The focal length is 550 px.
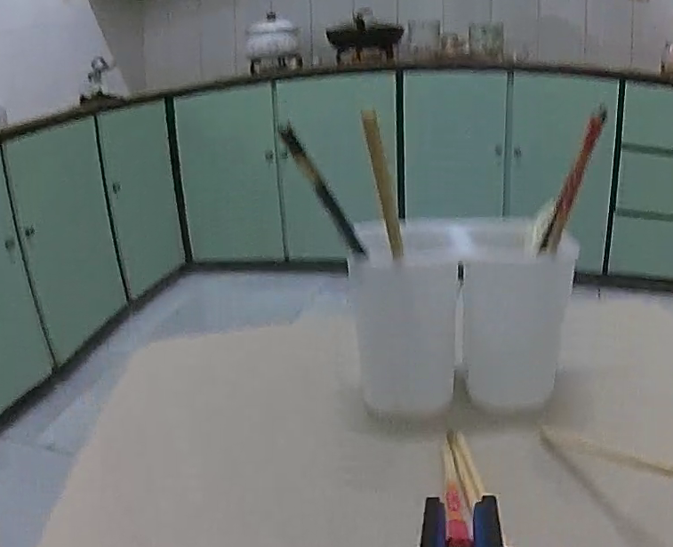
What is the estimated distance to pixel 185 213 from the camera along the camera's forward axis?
2.232 m

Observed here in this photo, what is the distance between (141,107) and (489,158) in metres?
1.290

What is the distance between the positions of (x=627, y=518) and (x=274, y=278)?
6.274ft

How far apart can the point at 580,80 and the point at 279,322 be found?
4.080 feet

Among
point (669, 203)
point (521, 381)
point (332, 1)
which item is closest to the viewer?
point (521, 381)

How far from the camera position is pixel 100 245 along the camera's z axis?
1.757 metres

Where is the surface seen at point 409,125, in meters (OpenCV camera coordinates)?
(0.230, -0.508, 1.810)

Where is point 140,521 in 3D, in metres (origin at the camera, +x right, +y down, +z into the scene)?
(-0.130, 0.146, 0.302)

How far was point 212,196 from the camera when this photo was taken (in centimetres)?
216.3

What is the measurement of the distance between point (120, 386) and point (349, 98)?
1.568m

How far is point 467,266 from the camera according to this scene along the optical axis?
1.080ft

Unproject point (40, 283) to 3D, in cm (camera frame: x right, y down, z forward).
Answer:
(-89.7, -1.1, 147.0)

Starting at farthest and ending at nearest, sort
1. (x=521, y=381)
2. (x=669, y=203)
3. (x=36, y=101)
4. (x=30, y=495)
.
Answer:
1. (x=36, y=101)
2. (x=669, y=203)
3. (x=30, y=495)
4. (x=521, y=381)

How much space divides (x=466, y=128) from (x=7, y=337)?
155.2 centimetres

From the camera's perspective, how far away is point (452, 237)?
363 mm

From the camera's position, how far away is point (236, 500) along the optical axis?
31.3 cm

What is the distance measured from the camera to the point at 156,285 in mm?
2091

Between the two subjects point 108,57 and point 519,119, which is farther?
point 108,57

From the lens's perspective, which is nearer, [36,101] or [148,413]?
[148,413]

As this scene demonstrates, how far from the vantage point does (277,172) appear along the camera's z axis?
2.035m

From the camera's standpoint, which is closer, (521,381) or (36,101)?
(521,381)

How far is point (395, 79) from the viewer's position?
176.9 centimetres

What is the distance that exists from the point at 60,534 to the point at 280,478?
0.515 feet
